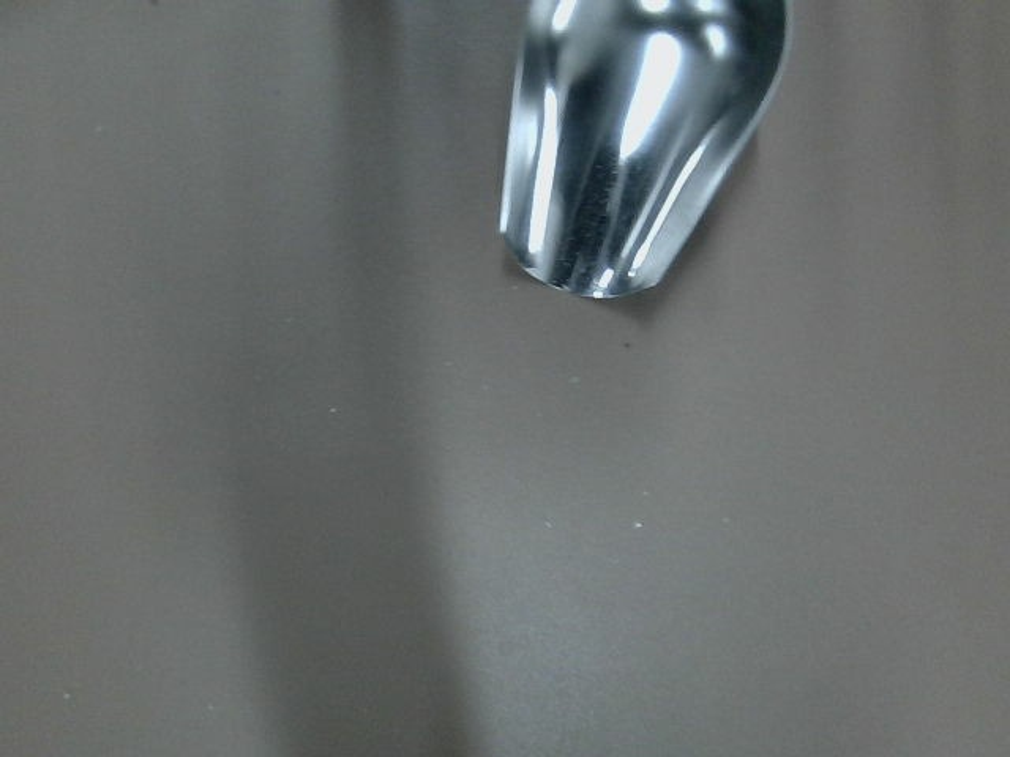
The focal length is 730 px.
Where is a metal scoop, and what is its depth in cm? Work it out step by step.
Pixel: (639, 98)
Opposite edges: (509, 129), (737, 153)
Apparent size = sqrt((737 - 509)^2 + (153 - 129)^2) = 229 px
Real size: about 9.0 cm
Depth = focal length * real size / apparent size = 730 * 9.0 / 229 = 28.7 cm
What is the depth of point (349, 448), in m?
0.323
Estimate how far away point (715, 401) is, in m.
0.320
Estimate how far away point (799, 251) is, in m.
0.315
